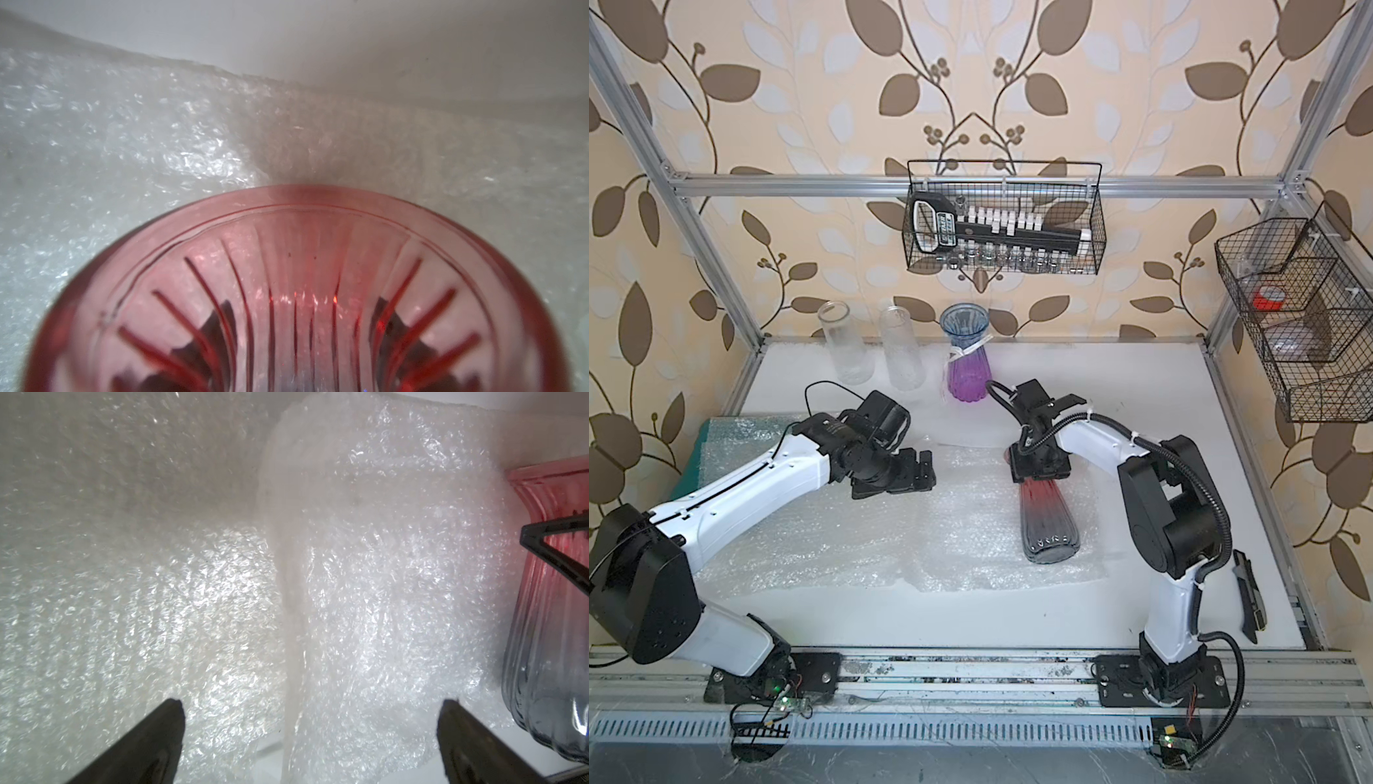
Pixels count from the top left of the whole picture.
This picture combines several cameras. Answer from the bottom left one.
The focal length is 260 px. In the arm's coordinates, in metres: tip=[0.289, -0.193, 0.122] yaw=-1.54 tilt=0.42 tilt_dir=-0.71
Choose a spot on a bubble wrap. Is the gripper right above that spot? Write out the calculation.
Bubble wrap: at (362, 556)
Spot straight below the gripper: (270, 613)
Gap right in the picture ≈ 0.074 m
Gap up in the picture ≈ 0.039 m
Picture right, in the arm's axes = (cos(yaw), sin(yaw)) = (cos(-1.54), sin(-1.54)) = (0.031, -1.000)
Picture up, in the arm's axes = (-sin(yaw), cos(yaw)) = (1.000, 0.031)
Move = gap right · picture right + gap up · picture up = 0.074 · (0.031, -1.000) + 0.039 · (1.000, 0.031) = (0.041, -0.073) m
Target = tip + move = (0.289, -0.193) + (0.041, -0.073) = (0.330, -0.266) m
Length of the move = √(0.041² + (-0.073)²) = 0.084 m
Lined up (within 0.02 m)? 0.084 ≥ 0.02, so no
